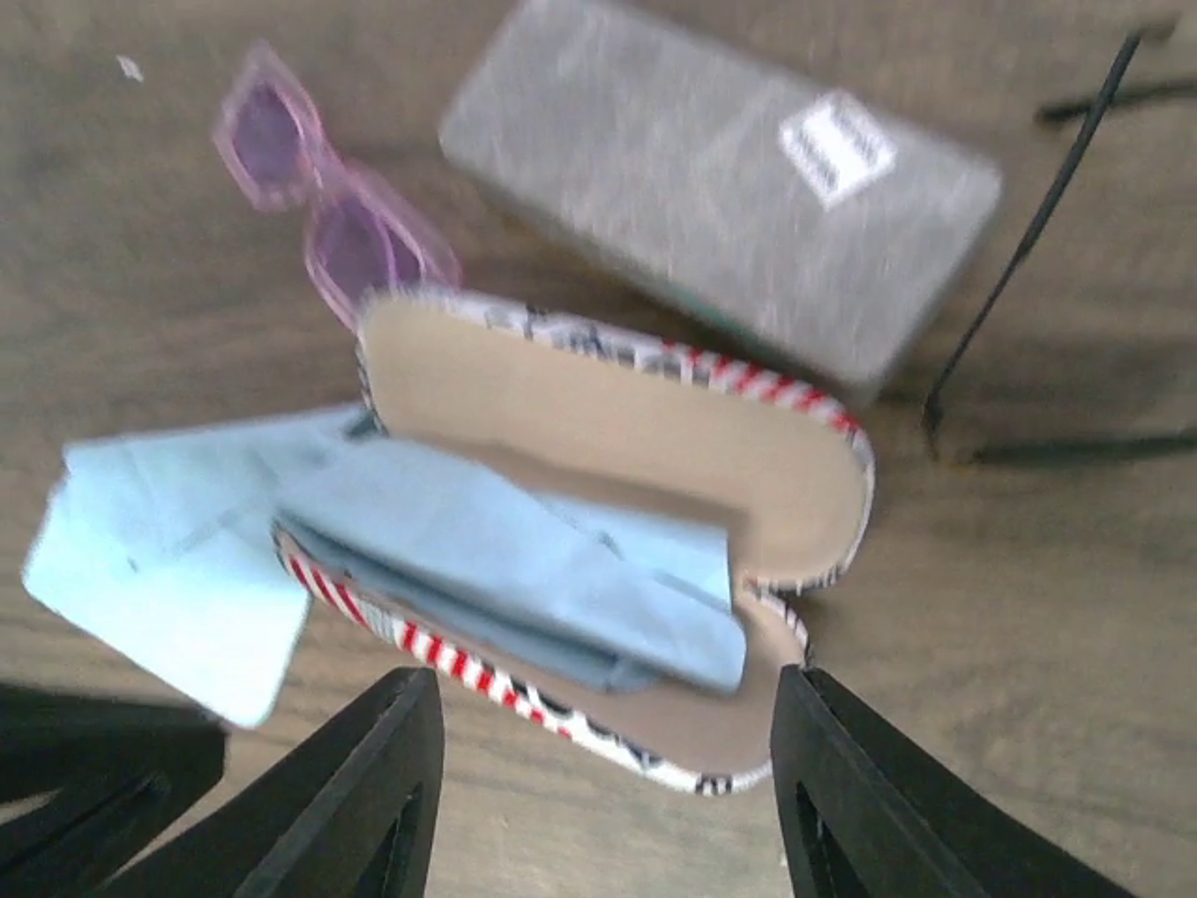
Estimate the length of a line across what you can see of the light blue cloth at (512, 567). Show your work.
Physical size ≈ 14.1 cm
Endpoints: (277, 499), (742, 634)
Apparent size = sqrt((742 - 277)^2 + (634 - 499)^2) = 484 px
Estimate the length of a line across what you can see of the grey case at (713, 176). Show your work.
Physical size ≈ 7.0 cm
Endpoints: (654, 294), (769, 65)
Apparent size = sqrt((769 - 654)^2 + (294 - 65)^2) = 256 px
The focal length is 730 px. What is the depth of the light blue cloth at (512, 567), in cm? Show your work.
Depth = focal length * physical size / apparent size = 730 * 14.1 / 484 = 21.3 cm
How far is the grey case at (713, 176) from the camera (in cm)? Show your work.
Depth = focal length * physical size / apparent size = 730 * 7.0 / 256 = 20.0 cm
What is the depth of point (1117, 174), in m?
0.201
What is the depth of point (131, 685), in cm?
27.9
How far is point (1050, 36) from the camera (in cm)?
21.3
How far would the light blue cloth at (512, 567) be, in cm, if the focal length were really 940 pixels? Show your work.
Depth = focal length * physical size / apparent size = 940 * 14.1 / 484 = 27.4 cm
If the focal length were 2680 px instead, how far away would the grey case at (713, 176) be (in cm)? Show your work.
Depth = focal length * physical size / apparent size = 2680 * 7.0 / 256 = 73.3 cm
